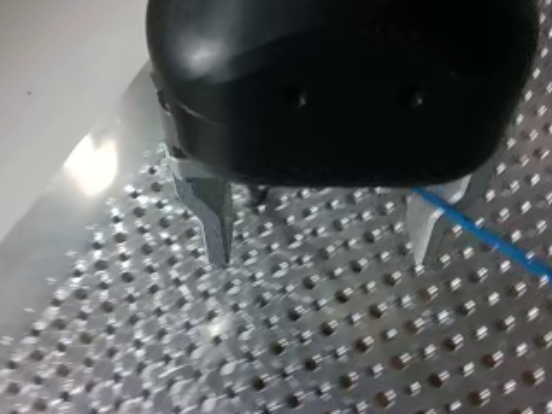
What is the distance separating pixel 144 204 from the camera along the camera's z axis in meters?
0.337

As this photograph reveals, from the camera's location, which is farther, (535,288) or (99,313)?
(99,313)

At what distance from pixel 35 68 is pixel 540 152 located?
0.380 metres

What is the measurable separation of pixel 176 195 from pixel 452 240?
0.561 ft

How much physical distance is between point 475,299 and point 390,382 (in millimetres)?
63

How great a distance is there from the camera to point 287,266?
0.301 metres

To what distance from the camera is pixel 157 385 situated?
277mm

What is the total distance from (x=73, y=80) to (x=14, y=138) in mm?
64

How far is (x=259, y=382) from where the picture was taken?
0.272 m

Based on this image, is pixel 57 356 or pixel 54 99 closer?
pixel 57 356

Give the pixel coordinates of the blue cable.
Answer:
(535, 266)

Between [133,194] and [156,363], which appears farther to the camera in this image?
[133,194]

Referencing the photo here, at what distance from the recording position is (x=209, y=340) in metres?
0.286

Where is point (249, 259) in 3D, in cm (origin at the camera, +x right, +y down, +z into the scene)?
(-1.6, 3.1, 30.7)

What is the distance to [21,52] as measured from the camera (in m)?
0.443

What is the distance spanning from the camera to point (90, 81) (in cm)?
40.9

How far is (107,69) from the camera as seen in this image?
0.411 metres

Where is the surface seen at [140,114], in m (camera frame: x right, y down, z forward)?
(-0.096, -0.066, 0.377)
